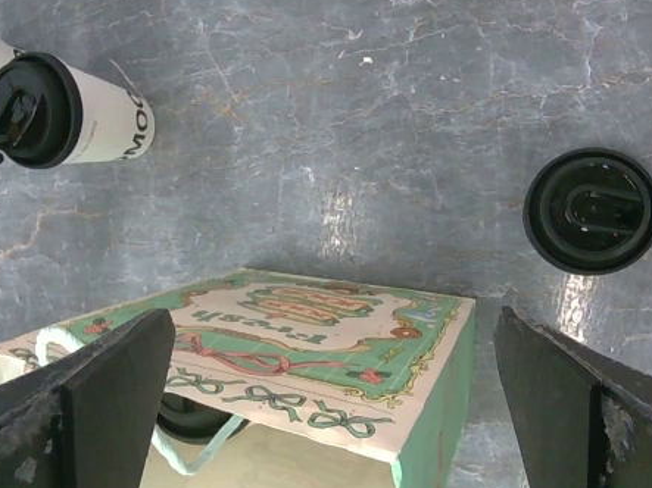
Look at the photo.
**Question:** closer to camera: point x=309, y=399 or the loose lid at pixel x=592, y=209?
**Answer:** Point x=309, y=399.

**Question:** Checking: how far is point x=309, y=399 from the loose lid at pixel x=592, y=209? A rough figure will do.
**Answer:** 25cm.

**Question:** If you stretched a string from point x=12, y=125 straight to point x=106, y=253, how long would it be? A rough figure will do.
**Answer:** 17cm.

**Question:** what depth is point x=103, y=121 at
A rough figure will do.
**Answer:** 48cm.

